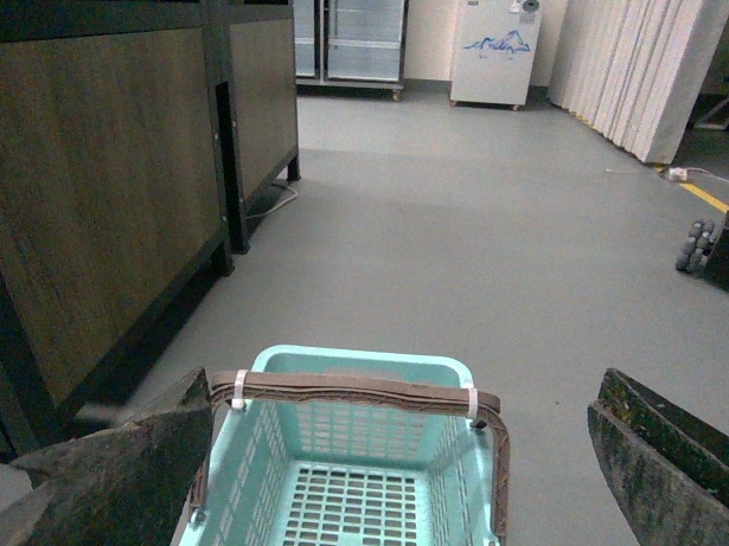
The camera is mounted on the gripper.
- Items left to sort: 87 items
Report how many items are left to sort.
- There are 87 items left to sort.
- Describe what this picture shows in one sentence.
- An empty pale green basket with a brown strip around its rim sits between two dark gripper fingers, in a room with a grey floor, wood-panelled units on the left and white appliances at the back.
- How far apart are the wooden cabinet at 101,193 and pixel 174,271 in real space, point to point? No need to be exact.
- 280 mm
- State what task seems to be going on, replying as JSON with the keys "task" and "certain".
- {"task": "possibly handling or filling an empty basket", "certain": false}
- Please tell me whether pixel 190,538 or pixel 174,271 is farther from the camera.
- Pixel 174,271
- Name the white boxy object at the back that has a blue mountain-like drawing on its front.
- a white cabinet or freezer
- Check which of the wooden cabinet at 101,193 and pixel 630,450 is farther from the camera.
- The wooden cabinet at 101,193
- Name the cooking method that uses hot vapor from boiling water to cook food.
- steaming
